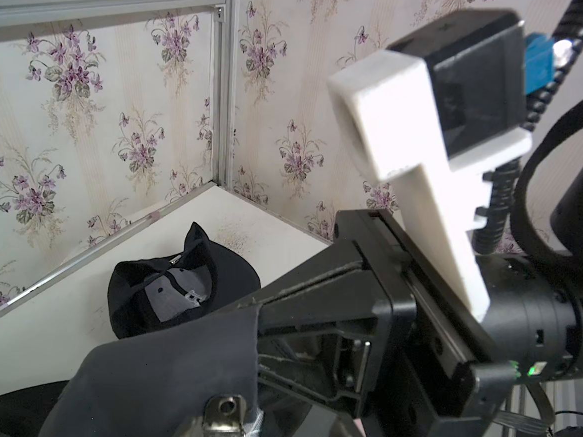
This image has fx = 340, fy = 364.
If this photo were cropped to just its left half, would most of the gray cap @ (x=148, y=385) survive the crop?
yes
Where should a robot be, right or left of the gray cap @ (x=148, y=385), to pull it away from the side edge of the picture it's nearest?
right
